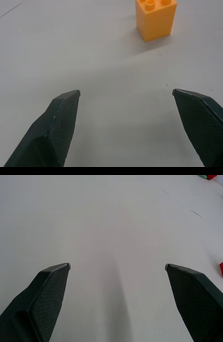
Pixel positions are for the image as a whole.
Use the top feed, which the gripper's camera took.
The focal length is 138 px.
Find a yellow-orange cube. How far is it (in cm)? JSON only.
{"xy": [156, 18], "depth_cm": 13.0}
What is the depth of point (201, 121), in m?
0.069
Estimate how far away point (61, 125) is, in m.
0.066
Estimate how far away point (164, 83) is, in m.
0.118
